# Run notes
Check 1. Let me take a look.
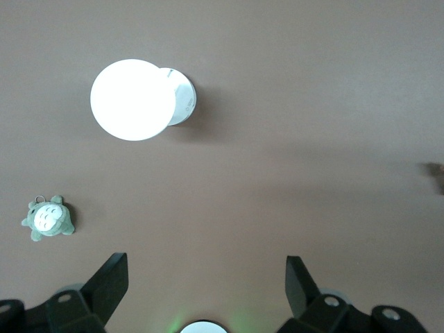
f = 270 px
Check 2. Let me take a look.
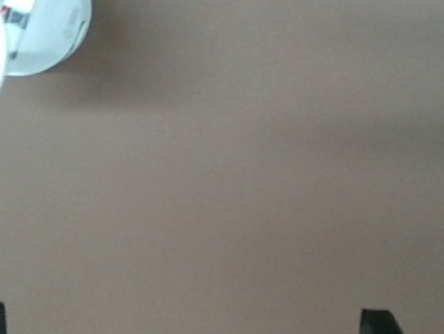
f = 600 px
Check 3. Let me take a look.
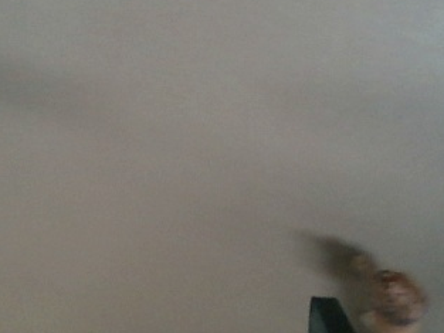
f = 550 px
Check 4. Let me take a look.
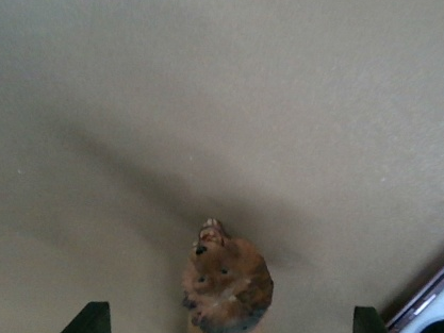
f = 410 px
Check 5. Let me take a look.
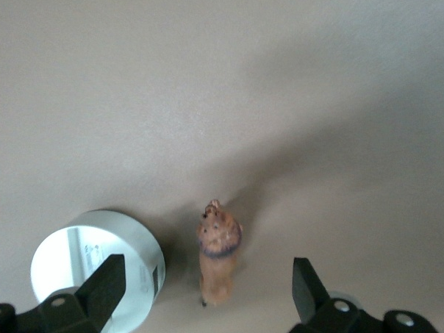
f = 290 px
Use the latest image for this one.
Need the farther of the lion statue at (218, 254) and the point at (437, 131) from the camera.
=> the point at (437, 131)
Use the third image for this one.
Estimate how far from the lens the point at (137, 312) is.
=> 44.8cm
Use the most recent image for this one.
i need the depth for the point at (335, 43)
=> 22.5cm
